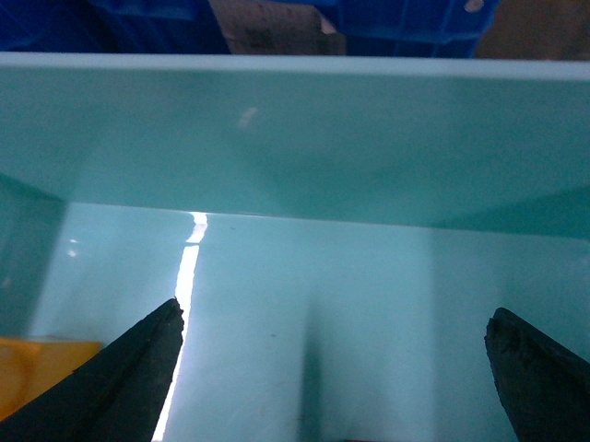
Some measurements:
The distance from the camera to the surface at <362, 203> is 6.0 inches.
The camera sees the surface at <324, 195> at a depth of 6.0 inches.
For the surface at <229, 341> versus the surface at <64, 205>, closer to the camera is the surface at <229, 341>.
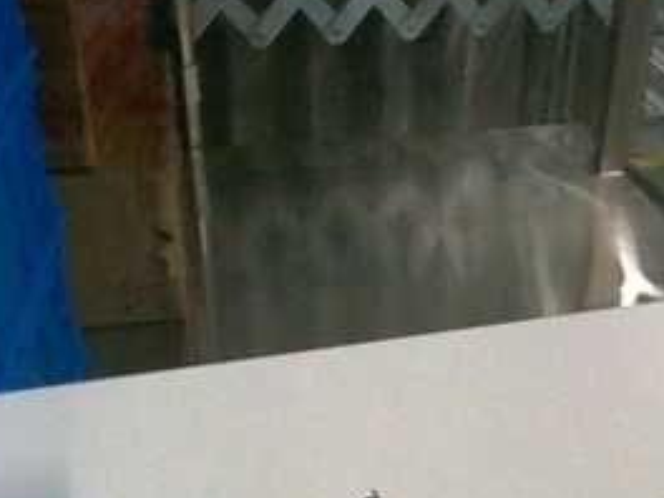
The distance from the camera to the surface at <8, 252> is 30.8 inches.
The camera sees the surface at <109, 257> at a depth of 41.5 inches.
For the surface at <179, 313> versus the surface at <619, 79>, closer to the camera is the surface at <179, 313>.
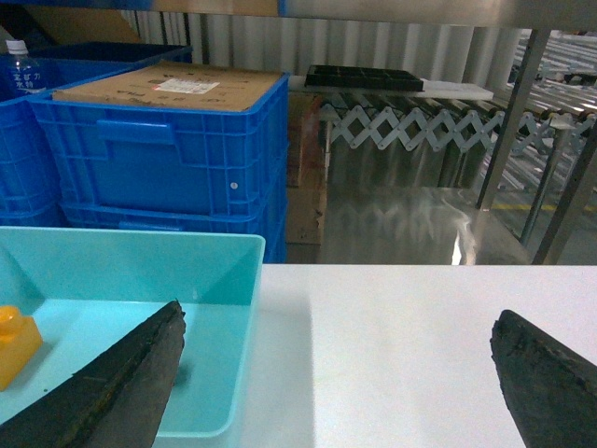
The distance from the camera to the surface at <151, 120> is 19.7 inches.
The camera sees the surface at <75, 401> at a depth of 2.6 inches.
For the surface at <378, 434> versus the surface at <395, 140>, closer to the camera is the surface at <378, 434>.
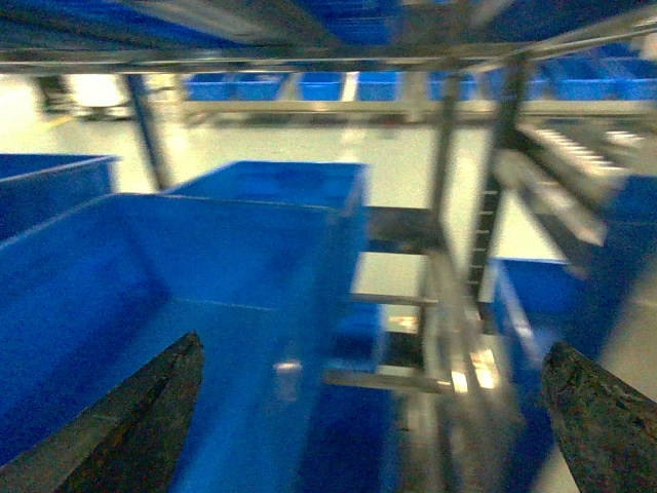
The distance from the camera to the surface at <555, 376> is 3.6 inches.
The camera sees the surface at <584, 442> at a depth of 3.3 inches.
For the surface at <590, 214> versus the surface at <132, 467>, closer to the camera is the surface at <132, 467>.
